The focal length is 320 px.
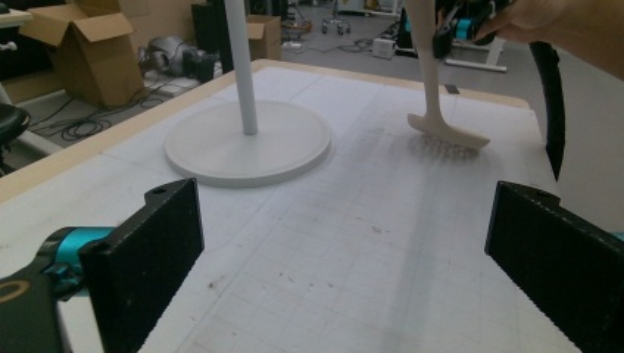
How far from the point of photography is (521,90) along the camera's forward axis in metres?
2.507

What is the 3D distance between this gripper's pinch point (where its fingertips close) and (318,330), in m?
0.137

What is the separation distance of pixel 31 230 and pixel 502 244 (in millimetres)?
359

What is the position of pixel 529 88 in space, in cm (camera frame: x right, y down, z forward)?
(174.6, -70.7, 255.2)

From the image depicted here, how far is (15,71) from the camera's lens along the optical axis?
2.078m

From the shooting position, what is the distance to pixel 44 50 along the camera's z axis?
7.070ft

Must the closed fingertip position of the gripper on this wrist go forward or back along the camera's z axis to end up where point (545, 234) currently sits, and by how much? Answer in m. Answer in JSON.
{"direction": "back", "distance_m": 0.042}

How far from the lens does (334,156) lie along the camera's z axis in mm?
392

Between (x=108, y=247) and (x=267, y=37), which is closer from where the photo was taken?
(x=108, y=247)

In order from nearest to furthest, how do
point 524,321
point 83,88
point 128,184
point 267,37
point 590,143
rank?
1. point 524,321
2. point 128,184
3. point 590,143
4. point 83,88
5. point 267,37

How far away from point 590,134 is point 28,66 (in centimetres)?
365.2

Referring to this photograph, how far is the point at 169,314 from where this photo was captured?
219 millimetres

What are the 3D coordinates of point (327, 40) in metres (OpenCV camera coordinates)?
(0.179, -1.607, 3.755)

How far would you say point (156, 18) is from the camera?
2569 millimetres

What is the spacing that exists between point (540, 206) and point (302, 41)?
3886 millimetres

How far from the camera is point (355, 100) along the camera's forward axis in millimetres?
542

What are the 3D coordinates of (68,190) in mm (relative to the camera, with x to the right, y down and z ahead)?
(-253, 14, 328)

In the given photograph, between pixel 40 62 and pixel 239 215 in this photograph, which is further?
pixel 40 62

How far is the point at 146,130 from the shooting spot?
0.442m

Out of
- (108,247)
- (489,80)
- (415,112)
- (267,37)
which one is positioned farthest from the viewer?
(489,80)

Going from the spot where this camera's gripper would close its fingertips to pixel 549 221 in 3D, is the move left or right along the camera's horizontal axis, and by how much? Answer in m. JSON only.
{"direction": "right", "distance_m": 0.043}

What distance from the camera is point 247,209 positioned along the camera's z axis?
0.310 metres

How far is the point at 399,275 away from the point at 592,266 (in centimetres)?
19.9

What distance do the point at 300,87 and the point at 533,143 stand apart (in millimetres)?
379

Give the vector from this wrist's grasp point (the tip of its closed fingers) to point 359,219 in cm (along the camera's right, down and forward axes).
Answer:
(3.5, 3.3, 18.8)

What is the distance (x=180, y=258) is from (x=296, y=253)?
0.187 m
